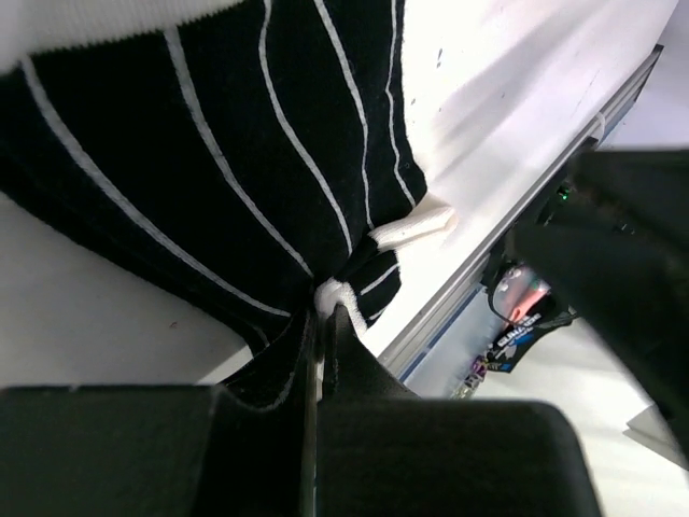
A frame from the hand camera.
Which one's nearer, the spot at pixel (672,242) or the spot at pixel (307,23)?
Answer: The spot at pixel (307,23)
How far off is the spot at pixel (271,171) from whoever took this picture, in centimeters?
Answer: Approx. 9.7 cm
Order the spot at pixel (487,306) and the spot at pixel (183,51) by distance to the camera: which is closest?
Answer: The spot at pixel (183,51)
